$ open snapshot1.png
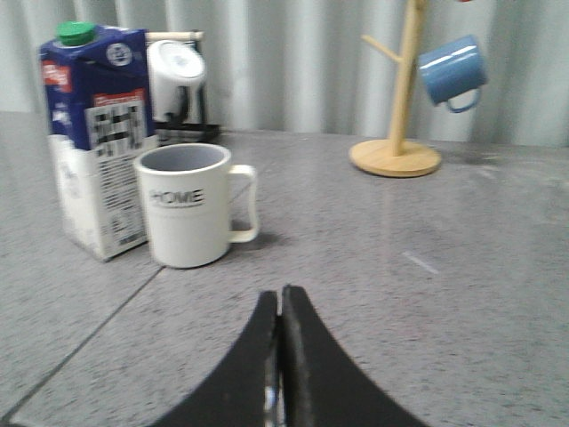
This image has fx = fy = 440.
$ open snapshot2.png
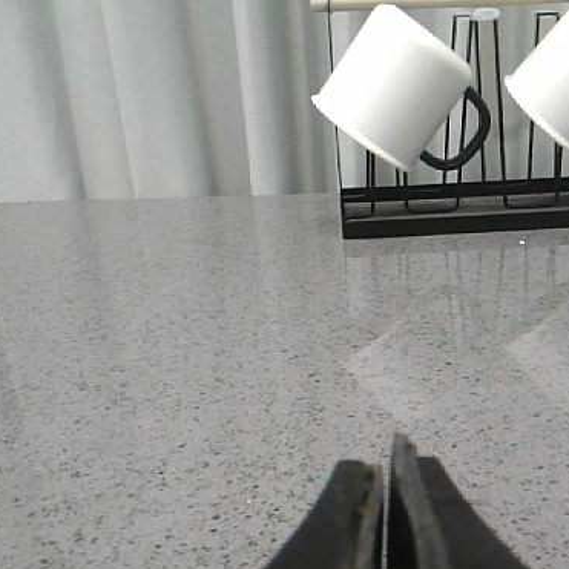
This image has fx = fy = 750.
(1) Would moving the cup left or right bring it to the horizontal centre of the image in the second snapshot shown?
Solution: left
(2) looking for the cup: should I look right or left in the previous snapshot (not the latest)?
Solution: left
